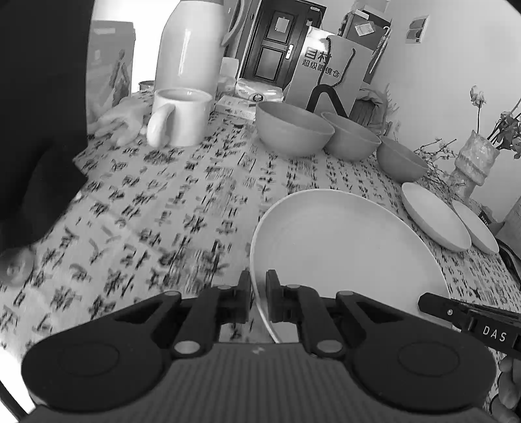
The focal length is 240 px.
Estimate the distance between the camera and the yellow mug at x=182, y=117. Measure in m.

approx. 0.319 metres

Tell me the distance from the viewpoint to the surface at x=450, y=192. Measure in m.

approx. 0.563 metres

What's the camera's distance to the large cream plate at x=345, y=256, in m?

approx. 0.216 metres

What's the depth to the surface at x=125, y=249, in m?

approx. 0.192 metres

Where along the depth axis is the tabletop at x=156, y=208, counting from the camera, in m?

approx. 0.241 metres

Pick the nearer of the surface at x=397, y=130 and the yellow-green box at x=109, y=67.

the yellow-green box at x=109, y=67

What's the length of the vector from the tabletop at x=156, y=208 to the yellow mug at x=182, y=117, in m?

approx. 0.155 metres

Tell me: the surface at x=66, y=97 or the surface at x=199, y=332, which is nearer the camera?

the surface at x=199, y=332

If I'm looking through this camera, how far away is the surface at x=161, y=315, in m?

approx. 0.072 metres

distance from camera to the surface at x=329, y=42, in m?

approx. 0.454 metres

